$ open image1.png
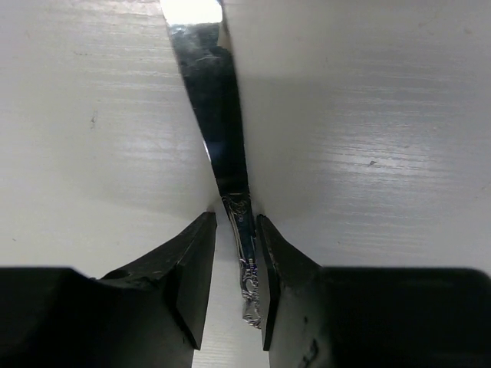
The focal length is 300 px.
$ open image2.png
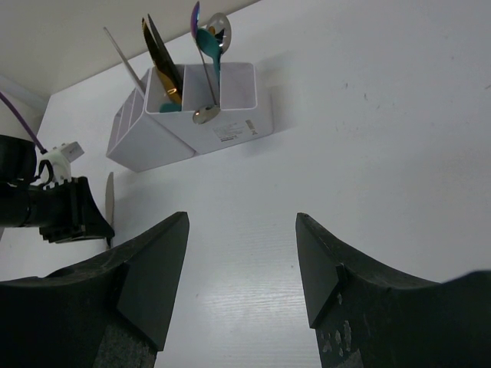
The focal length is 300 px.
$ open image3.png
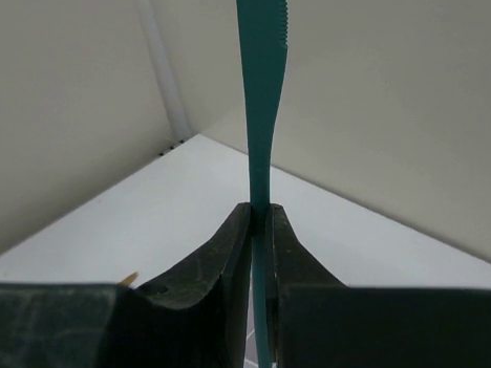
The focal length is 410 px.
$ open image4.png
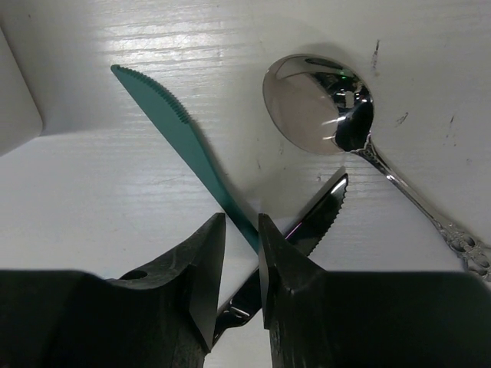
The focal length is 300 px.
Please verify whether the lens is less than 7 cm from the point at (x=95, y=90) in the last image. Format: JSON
{"result": false}

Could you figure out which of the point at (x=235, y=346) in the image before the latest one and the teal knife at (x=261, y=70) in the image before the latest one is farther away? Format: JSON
{"result": "teal knife at (x=261, y=70) in the image before the latest one"}

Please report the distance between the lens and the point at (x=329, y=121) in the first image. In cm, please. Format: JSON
{"result_cm": 12.3}

